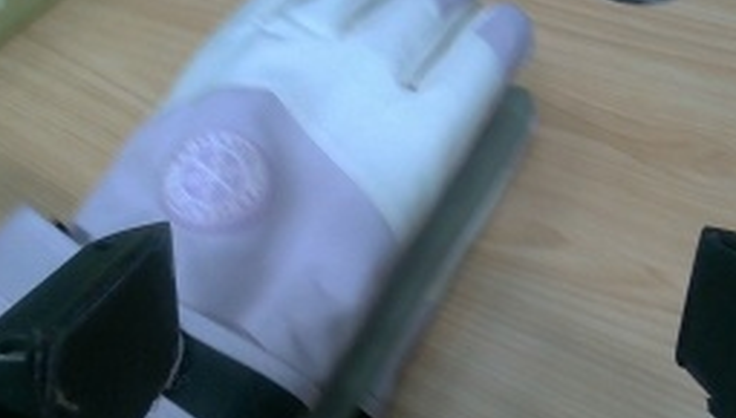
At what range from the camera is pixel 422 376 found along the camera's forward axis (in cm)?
20.4

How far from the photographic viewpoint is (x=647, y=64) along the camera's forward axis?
27.6 centimetres

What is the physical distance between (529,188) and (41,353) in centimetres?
20.6

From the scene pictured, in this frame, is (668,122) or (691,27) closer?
(668,122)

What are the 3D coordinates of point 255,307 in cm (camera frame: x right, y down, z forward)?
(-2.7, 2.4, 15.1)

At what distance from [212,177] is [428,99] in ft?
0.21

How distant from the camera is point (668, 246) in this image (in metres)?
0.22

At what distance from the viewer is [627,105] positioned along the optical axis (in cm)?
26.4

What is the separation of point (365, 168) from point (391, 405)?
80 millimetres

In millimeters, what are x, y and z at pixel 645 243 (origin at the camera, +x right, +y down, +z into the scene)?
(99, 12, 223)

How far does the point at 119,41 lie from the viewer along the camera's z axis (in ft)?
1.08

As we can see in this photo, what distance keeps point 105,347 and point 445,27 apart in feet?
0.53

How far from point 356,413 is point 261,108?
91 mm

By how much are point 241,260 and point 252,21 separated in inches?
3.61

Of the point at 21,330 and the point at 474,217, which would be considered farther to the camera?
the point at 474,217

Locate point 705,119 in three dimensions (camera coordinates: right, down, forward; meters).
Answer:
(0.136, -0.036, 0.254)

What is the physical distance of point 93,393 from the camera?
0.233ft

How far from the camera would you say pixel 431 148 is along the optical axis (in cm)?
17.4

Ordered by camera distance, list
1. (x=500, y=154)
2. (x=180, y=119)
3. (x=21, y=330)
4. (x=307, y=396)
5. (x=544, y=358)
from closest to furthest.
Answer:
(x=21, y=330), (x=307, y=396), (x=180, y=119), (x=544, y=358), (x=500, y=154)

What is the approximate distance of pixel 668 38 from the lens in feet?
0.93

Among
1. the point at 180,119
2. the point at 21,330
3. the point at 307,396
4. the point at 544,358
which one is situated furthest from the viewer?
the point at 544,358

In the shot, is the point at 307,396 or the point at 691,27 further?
the point at 691,27

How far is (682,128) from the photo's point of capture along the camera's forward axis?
25.3cm
